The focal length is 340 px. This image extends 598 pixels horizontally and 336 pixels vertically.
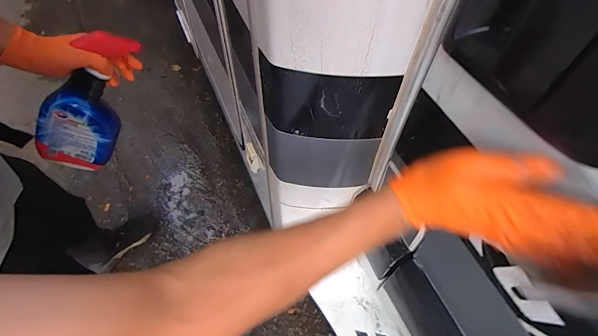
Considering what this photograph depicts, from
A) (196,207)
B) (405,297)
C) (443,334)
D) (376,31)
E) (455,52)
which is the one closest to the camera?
(455,52)

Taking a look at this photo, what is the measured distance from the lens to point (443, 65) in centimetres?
34.4

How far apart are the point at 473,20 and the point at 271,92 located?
10.19 inches

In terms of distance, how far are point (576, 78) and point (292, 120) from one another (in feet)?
1.076

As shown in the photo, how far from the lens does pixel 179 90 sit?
5.830ft

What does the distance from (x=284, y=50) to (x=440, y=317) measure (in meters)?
0.466

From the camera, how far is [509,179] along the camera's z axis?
274 millimetres

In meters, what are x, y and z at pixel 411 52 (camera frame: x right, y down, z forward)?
(0.125, -0.128, 0.379)

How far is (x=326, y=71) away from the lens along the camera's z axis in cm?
40.0

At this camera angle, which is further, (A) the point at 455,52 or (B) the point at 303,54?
(B) the point at 303,54

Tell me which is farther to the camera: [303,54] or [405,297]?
[405,297]

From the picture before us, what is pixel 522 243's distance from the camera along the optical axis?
0.283m

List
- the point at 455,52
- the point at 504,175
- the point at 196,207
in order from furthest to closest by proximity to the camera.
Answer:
the point at 196,207 > the point at 455,52 > the point at 504,175

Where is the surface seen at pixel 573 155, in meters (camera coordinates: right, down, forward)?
(0.202, -0.009, 0.251)

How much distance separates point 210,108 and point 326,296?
3.793ft

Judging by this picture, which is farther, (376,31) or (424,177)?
(376,31)

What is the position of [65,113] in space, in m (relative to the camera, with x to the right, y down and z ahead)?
(-0.409, -0.095, 0.596)

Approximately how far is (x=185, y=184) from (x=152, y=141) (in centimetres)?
30.4

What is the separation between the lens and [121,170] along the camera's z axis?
1.505 meters

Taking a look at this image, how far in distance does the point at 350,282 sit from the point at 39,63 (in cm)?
79.5

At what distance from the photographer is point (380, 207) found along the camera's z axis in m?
0.326

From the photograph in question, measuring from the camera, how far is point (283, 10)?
348 mm

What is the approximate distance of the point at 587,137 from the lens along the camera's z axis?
0.234m
